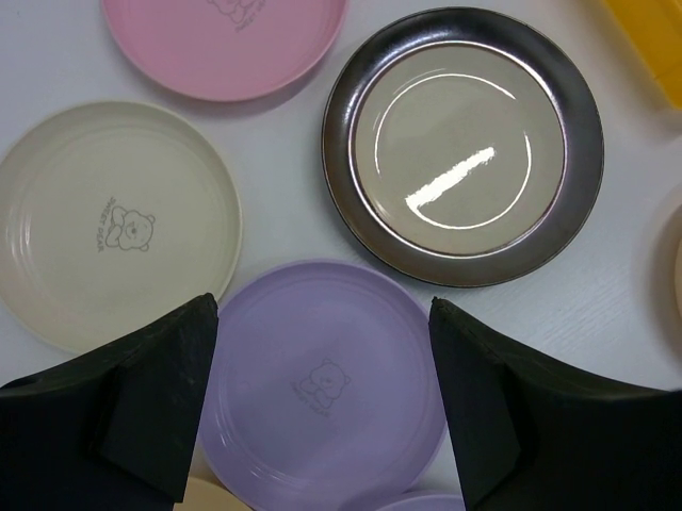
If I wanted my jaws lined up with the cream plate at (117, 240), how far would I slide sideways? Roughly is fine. left 176 millimetres
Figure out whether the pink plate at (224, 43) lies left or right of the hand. left
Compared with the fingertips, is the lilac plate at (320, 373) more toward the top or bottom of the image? bottom
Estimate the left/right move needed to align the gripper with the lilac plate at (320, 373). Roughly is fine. left 13 millimetres
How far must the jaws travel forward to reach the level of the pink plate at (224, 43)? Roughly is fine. roughly 279 millimetres
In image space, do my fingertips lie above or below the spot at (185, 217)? below
